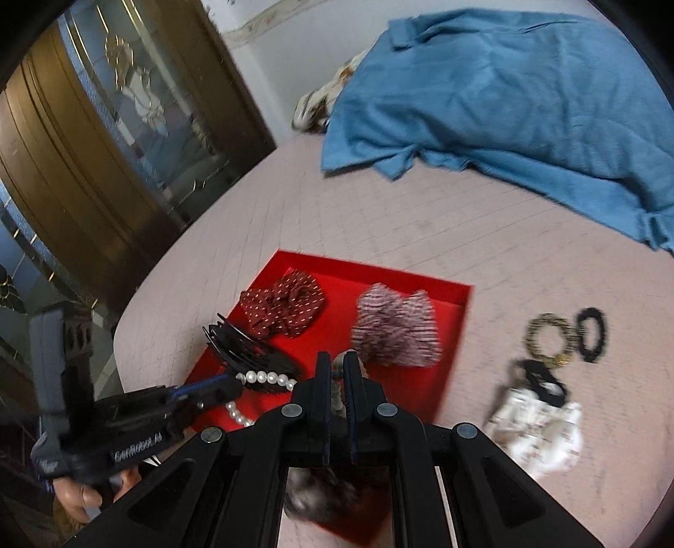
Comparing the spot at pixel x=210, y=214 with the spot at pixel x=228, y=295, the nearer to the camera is the spot at pixel x=228, y=295.
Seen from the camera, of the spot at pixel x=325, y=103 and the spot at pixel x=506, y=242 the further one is the spot at pixel x=325, y=103.
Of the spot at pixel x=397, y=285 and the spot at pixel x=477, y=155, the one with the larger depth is the spot at pixel x=477, y=155.
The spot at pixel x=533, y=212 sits 28 cm from the camera.
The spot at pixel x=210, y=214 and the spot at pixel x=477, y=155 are 61 cm apart.
